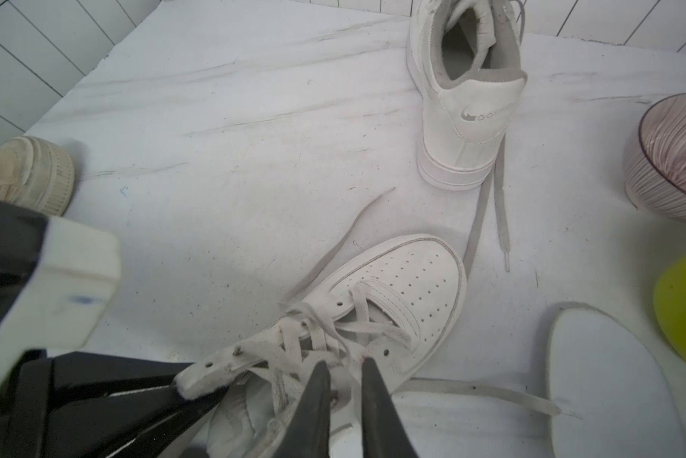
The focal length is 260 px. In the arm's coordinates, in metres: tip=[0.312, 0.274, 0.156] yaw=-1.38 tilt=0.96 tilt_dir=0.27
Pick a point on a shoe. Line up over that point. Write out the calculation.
Shoe: pixel (408, 284)
Spot straight below the gripper: (363, 375)
Offset right in the picture ~ 0.038 m
Offset up in the picture ~ 0.056 m
Picture right, in the arm's axes = (cos(yaw), sin(yaw)) = (cos(-1.38), sin(-1.38)) = (0.190, -0.982)
Picture up, in the arm's axes = (-sin(yaw), cos(yaw)) = (0.982, 0.190)
Move = offset right * picture right + offset up * picture up = 0.038 * (0.190, -0.982) + 0.056 * (0.982, 0.190) = (0.062, -0.027) m
Target = tip + move = (0.312, 0.274) + (0.062, -0.027) = (0.374, 0.247) m
Distance to move = sqrt(0.062**2 + (-0.027)**2) = 0.068 m
Lined up to begin with (within 0.02 m)? 0.068 >= 0.02, so no
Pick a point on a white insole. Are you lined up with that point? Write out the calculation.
White insole: pixel (608, 384)
Spot straight below the gripper: (363, 375)
Offset right in the picture ~ 0.189 m
Offset up in the picture ~ -0.005 m
Picture right, in the arm's axes = (cos(yaw), sin(yaw)) = (cos(-1.38), sin(-1.38)) = (0.190, -0.982)
Picture up, in the arm's axes = (-sin(yaw), cos(yaw)) = (0.982, 0.190)
Move = offset right * picture right + offset up * picture up = 0.189 * (0.190, -0.982) + (-0.005) * (0.982, 0.190) = (0.031, -0.187) m
Target = tip + move = (0.312, 0.274) + (0.031, -0.187) = (0.343, 0.087) m
Distance to move = sqrt(0.031**2 + (-0.187)**2) = 0.190 m
Lined up (within 0.02 m)? 0.190 >= 0.02, so no
